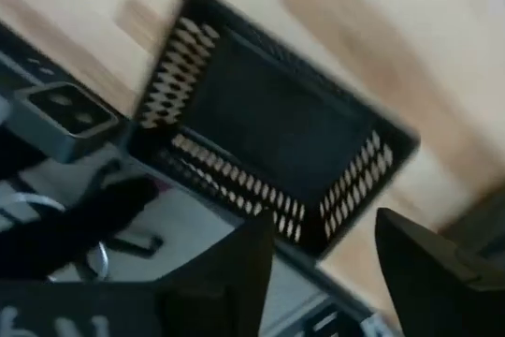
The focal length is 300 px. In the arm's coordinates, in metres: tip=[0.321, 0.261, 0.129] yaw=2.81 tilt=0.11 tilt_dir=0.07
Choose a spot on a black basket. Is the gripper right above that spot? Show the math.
Black basket: at (251, 129)
Spot straight below the gripper: (328, 127)
Offset right in the image: about -0.059 m
Offset up in the image: about -0.002 m
Image right, in the arm's axes = (cos(yaw), sin(yaw)) = (cos(2.81), sin(2.81)) = (-0.946, 0.326)
Image up, in the arm's axes = (-sin(yaw), cos(yaw)) = (-0.326, -0.946)
Move = offset right * image right + offset up * image up = -0.059 * (-0.946, 0.326) + (-0.002) * (-0.326, -0.946) = (0.056, -0.017) m
Target = tip + move = (0.321, 0.261) + (0.056, -0.017) = (0.377, 0.244) m
Distance to move = sqrt(0.056^2 + (-0.017)^2) = 0.059 m
Lined up (within 0.02 m)? 0.059 >= 0.02, so no
